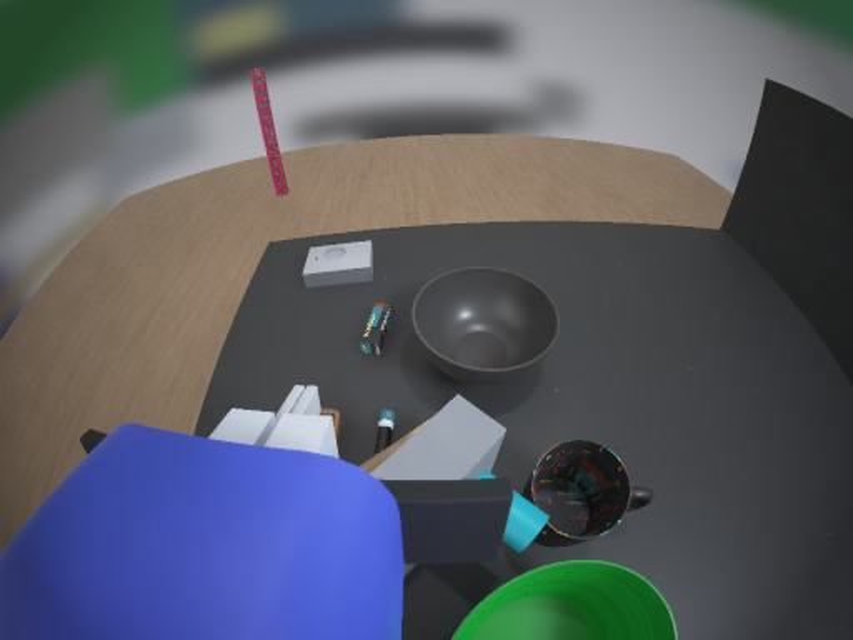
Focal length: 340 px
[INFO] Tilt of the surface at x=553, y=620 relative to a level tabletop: 0°
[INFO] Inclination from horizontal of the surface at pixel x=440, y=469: 0°
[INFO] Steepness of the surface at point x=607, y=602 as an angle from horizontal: 75°
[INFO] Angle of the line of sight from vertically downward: 45°
